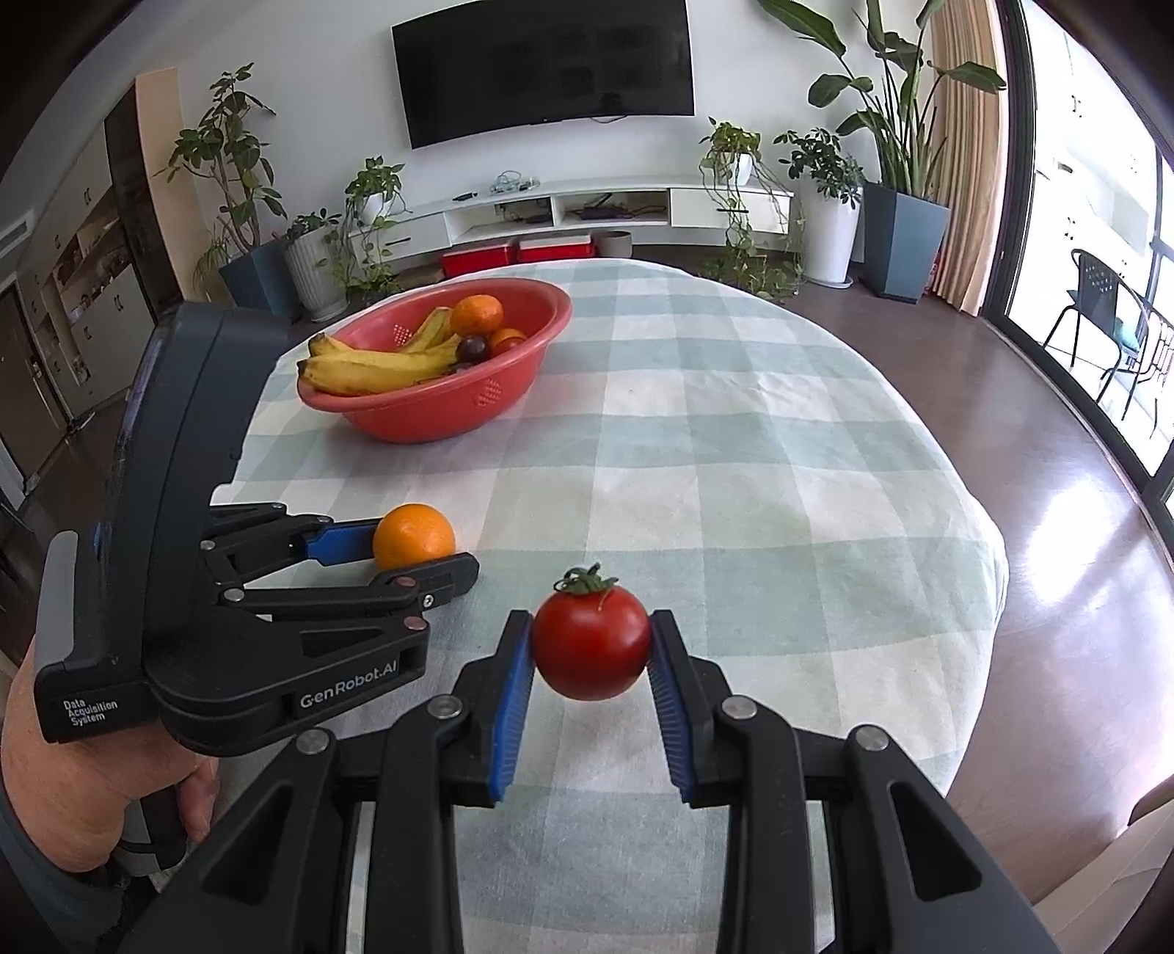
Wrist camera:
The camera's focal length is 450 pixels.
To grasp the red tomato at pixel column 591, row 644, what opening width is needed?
3.0 cm

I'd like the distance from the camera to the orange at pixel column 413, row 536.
17.3 cm

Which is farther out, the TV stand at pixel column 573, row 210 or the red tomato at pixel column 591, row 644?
the TV stand

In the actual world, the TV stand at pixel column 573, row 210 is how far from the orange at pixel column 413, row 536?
215.7 cm

